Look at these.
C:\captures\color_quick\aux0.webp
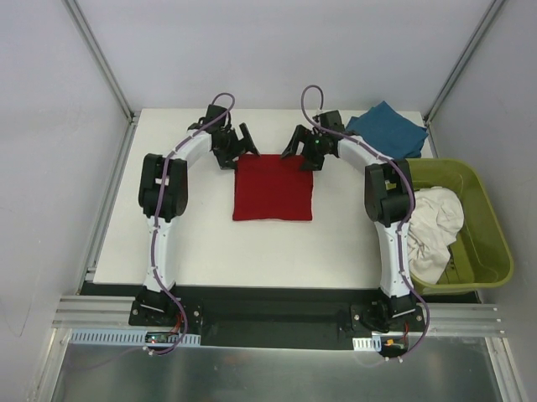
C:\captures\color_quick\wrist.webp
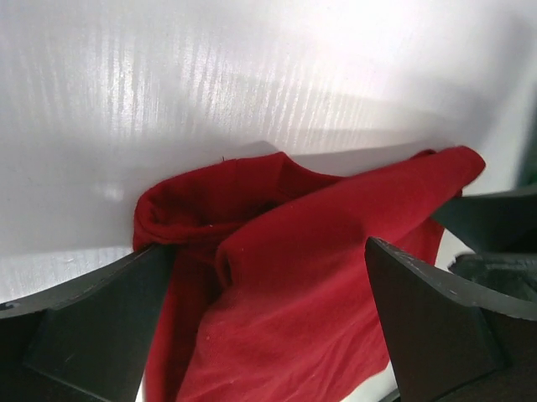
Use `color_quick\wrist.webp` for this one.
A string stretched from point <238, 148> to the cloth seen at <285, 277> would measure 6.1 centimeters.
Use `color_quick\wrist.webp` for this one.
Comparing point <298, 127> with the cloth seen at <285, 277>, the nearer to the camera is the cloth seen at <285, 277>.
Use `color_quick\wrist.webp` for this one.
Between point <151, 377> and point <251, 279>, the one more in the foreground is point <251, 279>.
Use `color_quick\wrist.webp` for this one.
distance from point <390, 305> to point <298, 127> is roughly 9.1 centimeters
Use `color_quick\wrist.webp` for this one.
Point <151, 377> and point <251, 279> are 7.3 centimeters apart.
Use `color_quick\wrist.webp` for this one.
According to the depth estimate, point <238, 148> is 14.9 centimeters from the camera.
